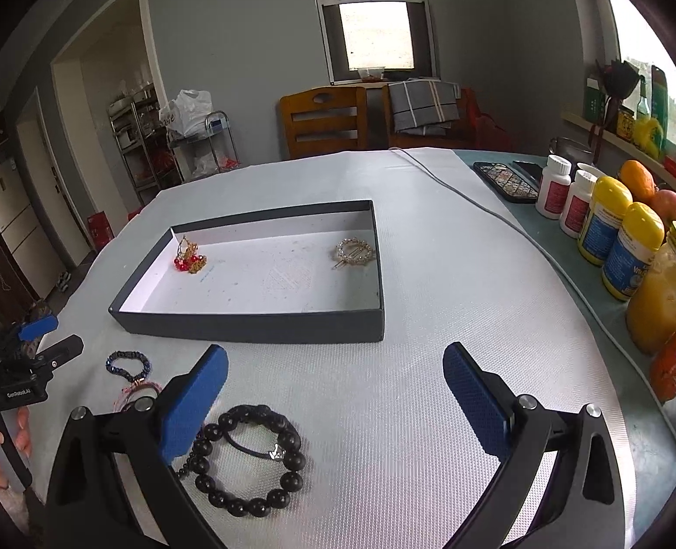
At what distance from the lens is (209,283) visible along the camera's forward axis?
0.287 m

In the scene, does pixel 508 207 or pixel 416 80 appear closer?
pixel 508 207

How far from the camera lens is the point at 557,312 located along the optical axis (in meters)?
0.196

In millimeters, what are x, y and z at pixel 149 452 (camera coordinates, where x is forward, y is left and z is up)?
(43, 47, -45)

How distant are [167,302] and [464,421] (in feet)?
1.057

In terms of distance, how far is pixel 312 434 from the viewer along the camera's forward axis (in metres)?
0.159

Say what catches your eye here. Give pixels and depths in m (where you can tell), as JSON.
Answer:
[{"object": "blue bead bracelet", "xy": [129, 365]}, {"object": "round pearl clip", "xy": [355, 250], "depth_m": 0.288}, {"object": "grey cable", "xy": [497, 216]}, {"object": "shallow dark box", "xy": [258, 326], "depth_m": 0.201}, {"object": "black bead bracelet", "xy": [253, 457]}, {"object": "phone", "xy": [506, 182], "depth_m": 0.383}]

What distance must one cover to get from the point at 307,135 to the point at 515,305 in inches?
47.77

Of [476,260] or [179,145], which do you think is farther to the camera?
[179,145]

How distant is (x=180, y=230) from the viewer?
0.341 m

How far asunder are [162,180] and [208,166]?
4.749 ft

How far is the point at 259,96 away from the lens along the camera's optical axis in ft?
3.478

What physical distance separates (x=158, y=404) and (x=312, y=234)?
0.940ft

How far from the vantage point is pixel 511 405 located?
63 mm

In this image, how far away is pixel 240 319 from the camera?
19.6 cm

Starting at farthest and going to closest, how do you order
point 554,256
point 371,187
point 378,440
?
1. point 371,187
2. point 554,256
3. point 378,440

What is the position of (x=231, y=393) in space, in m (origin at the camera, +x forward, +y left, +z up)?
(0.187, 0.084, -0.095)

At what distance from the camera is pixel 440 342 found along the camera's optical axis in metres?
0.201
